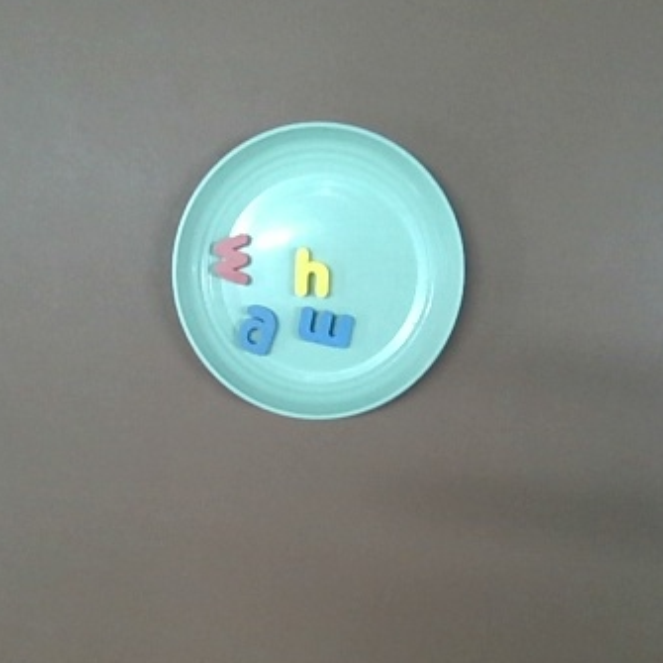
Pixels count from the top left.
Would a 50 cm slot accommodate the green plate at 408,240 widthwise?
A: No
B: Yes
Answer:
B
